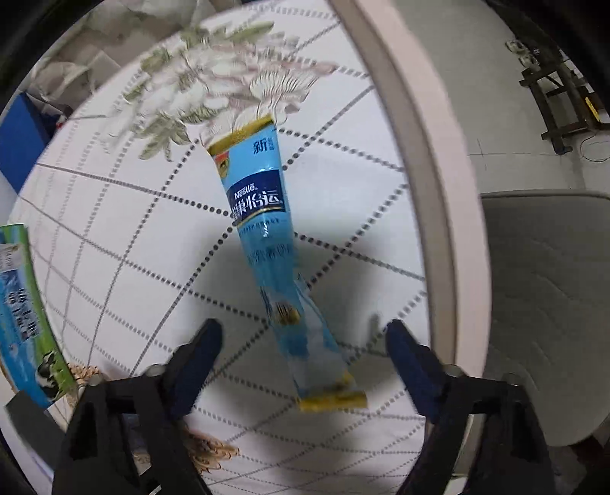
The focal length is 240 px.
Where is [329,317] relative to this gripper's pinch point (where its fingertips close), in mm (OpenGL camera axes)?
(15, 1, -7)

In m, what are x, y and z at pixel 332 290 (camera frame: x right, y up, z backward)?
(0.017, -0.018, -0.133)

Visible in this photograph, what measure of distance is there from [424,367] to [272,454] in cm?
19.5

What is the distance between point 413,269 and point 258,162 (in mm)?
104

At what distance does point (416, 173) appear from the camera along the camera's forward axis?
0.12 m

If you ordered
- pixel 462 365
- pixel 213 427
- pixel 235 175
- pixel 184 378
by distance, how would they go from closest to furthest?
pixel 184 378
pixel 235 175
pixel 462 365
pixel 213 427

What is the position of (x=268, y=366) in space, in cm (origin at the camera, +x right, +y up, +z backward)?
(-2.2, -7.3, -14.5)

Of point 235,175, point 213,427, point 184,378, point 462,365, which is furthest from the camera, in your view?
point 213,427

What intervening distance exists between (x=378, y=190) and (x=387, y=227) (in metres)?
0.02

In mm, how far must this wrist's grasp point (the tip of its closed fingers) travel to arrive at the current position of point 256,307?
30

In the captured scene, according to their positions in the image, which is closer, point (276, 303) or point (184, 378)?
point (184, 378)

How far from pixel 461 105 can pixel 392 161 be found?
0.90 meters

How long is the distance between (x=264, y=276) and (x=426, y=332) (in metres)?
0.11

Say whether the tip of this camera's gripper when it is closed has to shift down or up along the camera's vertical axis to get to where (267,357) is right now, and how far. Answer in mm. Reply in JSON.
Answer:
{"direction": "down", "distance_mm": 29}

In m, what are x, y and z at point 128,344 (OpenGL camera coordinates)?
(-0.153, -0.076, -0.154)

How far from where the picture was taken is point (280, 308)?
0.371ft

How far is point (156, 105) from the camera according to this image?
0.12m

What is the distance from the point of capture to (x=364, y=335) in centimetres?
13.7

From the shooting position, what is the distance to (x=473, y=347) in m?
0.13

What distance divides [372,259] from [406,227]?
2.7 cm

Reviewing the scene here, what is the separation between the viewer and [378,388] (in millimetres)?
144

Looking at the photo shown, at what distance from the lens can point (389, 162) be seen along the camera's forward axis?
0.12 meters

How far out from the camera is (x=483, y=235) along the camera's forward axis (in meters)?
0.12

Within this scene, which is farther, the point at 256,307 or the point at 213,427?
the point at 213,427

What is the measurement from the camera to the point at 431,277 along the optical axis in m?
0.13

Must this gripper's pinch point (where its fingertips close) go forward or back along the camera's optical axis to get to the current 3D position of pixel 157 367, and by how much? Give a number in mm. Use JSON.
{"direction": "back", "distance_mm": 60}

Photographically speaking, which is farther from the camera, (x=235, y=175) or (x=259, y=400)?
(x=259, y=400)
